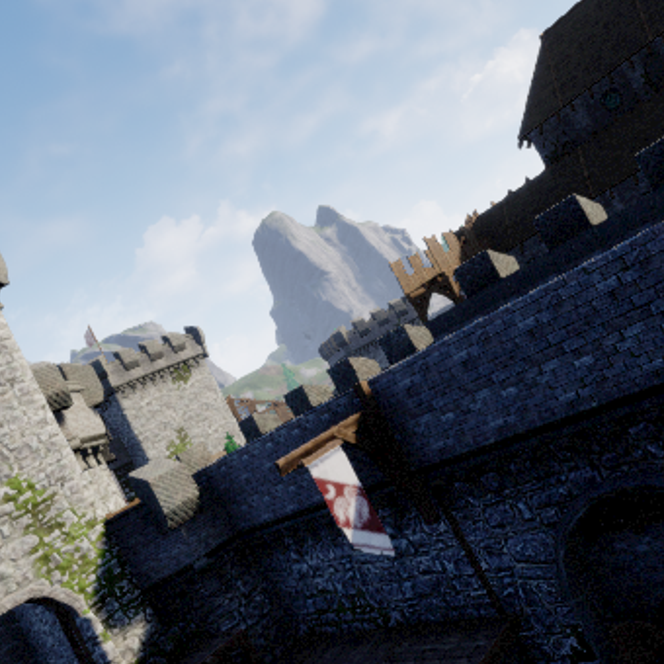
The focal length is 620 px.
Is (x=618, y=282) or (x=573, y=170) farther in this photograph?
(x=573, y=170)

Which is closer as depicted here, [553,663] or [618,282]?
[618,282]

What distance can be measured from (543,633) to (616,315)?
28.7 ft

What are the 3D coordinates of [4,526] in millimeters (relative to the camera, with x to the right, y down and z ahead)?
(-9684, 5836, 19791)

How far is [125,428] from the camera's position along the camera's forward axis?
5745 cm

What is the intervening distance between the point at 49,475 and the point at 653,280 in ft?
61.8

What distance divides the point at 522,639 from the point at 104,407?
5017cm

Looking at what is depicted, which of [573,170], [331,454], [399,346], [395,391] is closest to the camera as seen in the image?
[331,454]

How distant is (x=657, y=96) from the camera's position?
32.6m

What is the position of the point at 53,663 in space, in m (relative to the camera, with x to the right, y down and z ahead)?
(-10.08, 12.18, 24.12)

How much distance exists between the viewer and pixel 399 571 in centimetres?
1805

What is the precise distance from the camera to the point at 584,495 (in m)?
13.1

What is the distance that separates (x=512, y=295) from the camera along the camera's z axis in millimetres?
16537

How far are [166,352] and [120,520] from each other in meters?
40.9

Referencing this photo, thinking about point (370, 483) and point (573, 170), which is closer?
point (370, 483)

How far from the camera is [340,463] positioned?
14370mm

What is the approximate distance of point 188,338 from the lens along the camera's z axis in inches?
2487

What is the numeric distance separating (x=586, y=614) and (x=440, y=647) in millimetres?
4069

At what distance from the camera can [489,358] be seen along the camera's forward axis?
13.3 meters

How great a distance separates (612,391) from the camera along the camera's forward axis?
1165 cm

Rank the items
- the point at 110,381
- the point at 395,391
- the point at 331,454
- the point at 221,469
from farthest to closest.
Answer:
the point at 110,381 > the point at 221,469 > the point at 395,391 > the point at 331,454

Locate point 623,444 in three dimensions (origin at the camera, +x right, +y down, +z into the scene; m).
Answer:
(5.95, 2.28, 12.17)

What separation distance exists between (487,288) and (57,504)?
15.1m
